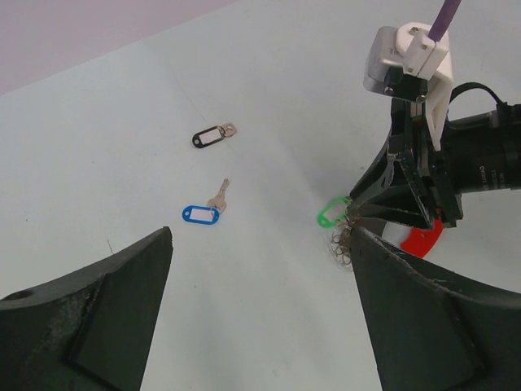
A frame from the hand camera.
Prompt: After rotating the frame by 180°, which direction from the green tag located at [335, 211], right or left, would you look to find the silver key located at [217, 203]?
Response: right

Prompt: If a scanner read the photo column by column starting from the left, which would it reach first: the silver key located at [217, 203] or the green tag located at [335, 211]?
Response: the silver key

